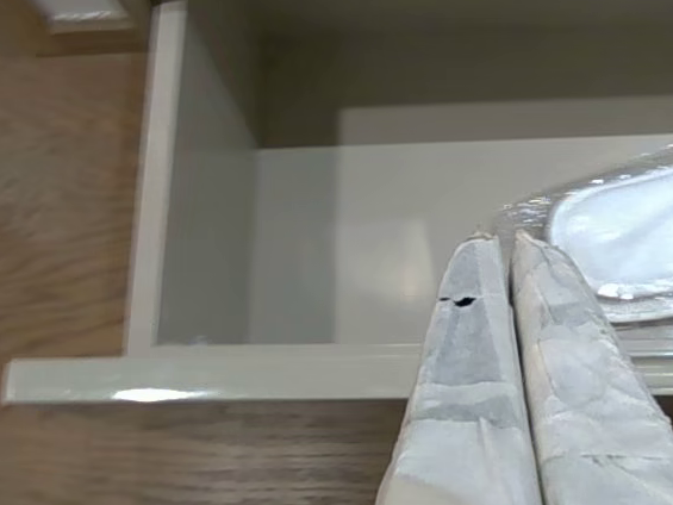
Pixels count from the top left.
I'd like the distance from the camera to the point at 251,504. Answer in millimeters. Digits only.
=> 906
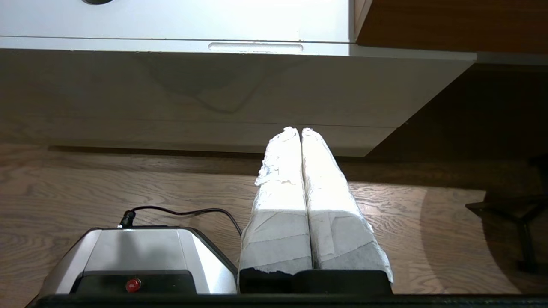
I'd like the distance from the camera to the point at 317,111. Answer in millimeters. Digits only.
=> 517
